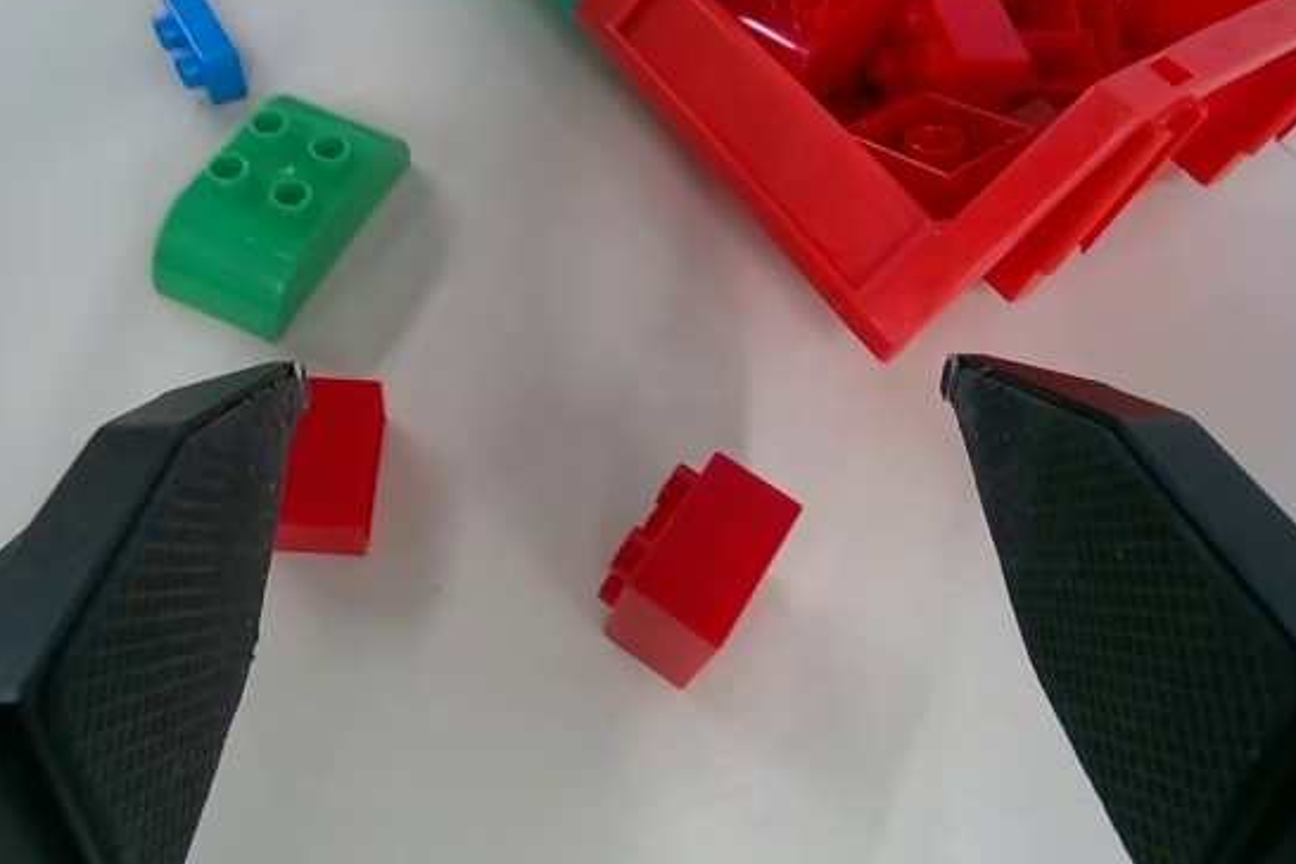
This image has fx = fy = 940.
So how long's the red block seen at <687, 573> in millimeters? Tell me briefly.
Answer: 41 mm or so.
Not the length, the width: how wide is the red block seen at <687, 573> in millimeters? Tell me briefly.
Answer: That'd be about 25 mm.
Range to the red bin seen at <1195, 93> in millimeters? Tell me briefly.
Answer: I'd estimate 185 mm.
Give an estimate of the distance between the red bin seen at <1195, 93> and the blue block seen at <207, 62>. Measure in millimeters. Tell me briefly.
Answer: Around 223 mm, point to point.
